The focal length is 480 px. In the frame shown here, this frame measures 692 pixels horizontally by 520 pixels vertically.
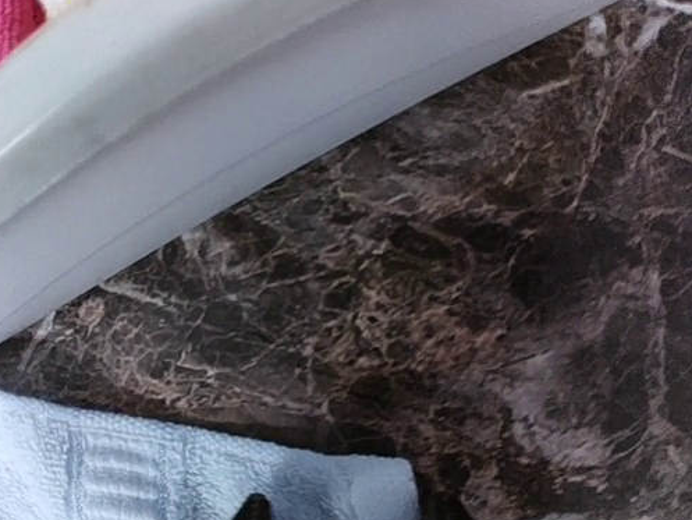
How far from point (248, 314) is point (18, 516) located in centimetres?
9.4

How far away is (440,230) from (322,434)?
0.171ft

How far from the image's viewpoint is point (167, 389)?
0.350ft

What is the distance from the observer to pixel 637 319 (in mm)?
95

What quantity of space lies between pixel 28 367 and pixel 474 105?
0.14 metres

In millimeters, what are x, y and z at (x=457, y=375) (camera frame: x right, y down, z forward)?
(24, 25, 99)

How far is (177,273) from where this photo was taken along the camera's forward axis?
111 millimetres

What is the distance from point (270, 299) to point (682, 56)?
0.428 feet

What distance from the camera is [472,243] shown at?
103 millimetres

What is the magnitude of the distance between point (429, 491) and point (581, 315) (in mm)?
52

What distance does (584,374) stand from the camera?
0.10 meters

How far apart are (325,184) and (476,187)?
0.04 meters

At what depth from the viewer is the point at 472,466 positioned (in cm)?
9.5

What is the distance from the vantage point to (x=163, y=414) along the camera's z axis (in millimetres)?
106

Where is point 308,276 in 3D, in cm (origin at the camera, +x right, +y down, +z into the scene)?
(-0.8, 0.4, 10.7)

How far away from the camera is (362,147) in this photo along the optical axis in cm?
11.0

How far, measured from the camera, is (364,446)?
0.10 meters

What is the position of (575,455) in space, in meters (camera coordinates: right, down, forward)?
(0.052, 0.043, 0.092)
